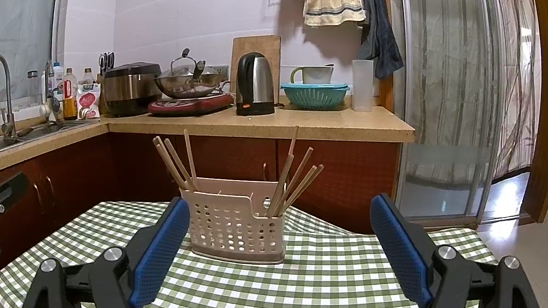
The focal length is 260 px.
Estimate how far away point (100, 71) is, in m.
1.135
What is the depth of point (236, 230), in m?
0.420
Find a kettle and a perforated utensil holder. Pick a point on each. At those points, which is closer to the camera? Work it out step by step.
Kettle: pixel (254, 74), depth ≈ 90.7 cm
Perforated utensil holder: pixel (231, 226), depth ≈ 41.9 cm
Depths: 41.9 < 90.7
Closer: perforated utensil holder
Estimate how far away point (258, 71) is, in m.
0.916
